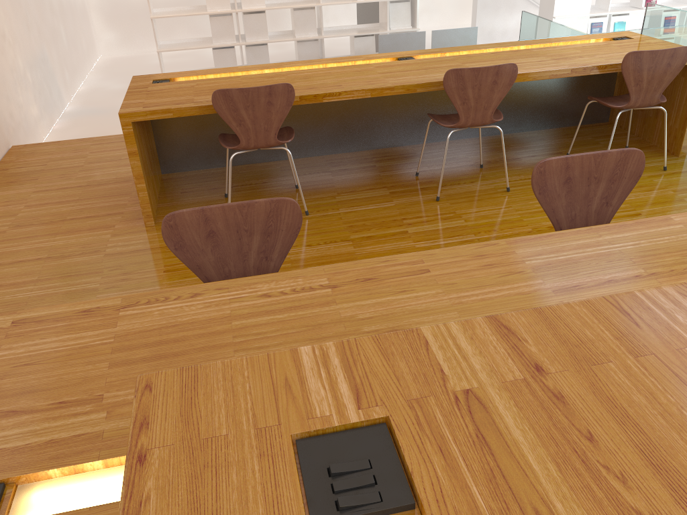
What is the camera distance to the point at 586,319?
0.67 meters

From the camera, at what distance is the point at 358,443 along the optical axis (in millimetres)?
534

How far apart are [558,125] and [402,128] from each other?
113cm

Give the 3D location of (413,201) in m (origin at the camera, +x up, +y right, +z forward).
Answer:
(0.30, 0.38, 3.23)

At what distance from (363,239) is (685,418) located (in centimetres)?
237

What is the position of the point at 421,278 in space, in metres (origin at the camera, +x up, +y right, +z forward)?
(-0.05, 0.19, 1.45)

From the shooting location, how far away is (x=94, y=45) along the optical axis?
9565 mm

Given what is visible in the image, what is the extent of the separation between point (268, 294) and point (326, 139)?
8.41ft

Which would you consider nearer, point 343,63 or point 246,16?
point 343,63

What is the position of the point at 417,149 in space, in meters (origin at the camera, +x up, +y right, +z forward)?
(0.71, 0.49, 3.90)

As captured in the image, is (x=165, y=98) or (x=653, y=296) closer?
(x=653, y=296)

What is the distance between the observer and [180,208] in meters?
3.28

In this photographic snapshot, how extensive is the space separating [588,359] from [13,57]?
645 centimetres

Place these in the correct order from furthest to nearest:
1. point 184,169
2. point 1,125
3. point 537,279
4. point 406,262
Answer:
point 1,125, point 184,169, point 406,262, point 537,279

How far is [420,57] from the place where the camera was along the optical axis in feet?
11.8

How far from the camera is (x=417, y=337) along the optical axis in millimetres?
652

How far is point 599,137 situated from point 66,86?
253 inches

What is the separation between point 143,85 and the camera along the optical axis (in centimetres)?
323

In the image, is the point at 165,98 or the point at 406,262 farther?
the point at 165,98

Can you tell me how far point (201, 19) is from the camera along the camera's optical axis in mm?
9973

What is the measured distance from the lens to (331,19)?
10408 millimetres

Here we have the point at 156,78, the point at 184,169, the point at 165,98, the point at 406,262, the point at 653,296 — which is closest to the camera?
the point at 653,296

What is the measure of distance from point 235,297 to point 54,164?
410 cm
